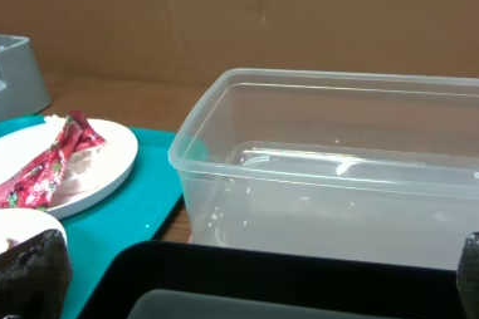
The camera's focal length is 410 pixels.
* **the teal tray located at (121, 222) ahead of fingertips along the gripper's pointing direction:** 0.22m
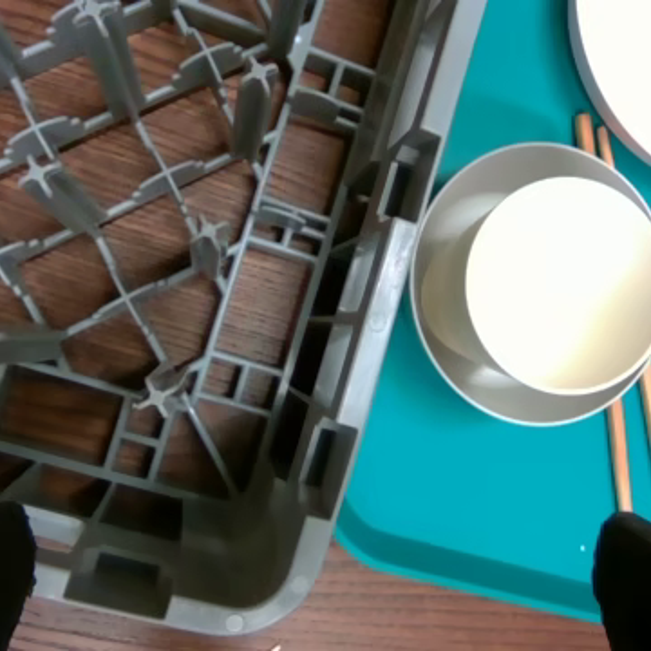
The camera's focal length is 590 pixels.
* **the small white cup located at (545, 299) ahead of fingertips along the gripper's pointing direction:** 0.12m
